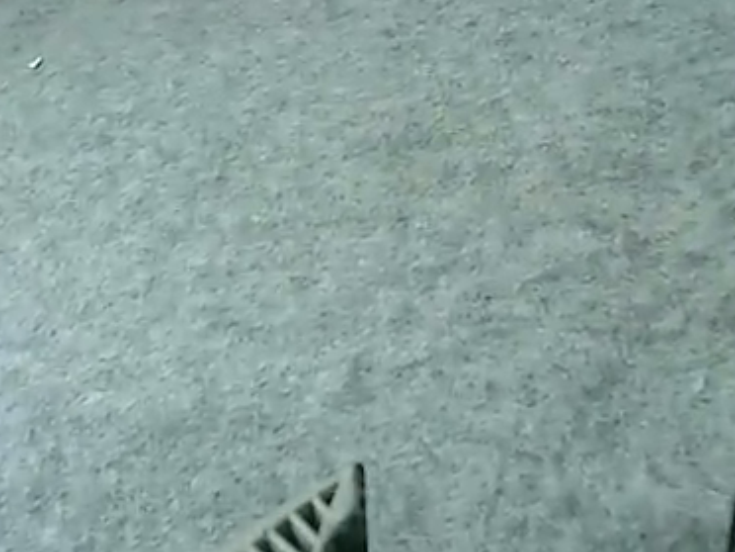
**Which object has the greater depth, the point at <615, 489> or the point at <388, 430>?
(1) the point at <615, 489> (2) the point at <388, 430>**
2

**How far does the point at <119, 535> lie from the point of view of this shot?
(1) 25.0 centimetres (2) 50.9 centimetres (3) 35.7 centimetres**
1

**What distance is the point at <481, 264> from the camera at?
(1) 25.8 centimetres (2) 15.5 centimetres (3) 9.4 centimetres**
1

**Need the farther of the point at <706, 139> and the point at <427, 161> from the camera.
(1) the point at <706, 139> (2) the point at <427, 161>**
2

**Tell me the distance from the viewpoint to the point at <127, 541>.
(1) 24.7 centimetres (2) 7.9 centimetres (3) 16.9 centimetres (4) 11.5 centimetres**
1

